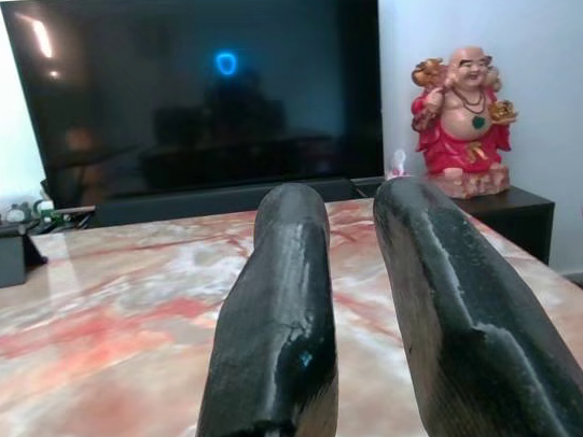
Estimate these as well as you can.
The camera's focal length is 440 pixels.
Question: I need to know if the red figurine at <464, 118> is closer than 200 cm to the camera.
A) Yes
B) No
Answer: A) Yes

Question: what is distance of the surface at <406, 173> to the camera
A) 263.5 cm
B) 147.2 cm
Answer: B) 147.2 cm

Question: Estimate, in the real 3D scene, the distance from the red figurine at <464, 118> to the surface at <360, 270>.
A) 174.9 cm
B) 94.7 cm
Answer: B) 94.7 cm

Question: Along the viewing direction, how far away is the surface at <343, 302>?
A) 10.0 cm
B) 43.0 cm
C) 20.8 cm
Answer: B) 43.0 cm

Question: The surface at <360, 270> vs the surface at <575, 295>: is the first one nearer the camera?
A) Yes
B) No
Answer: B) No

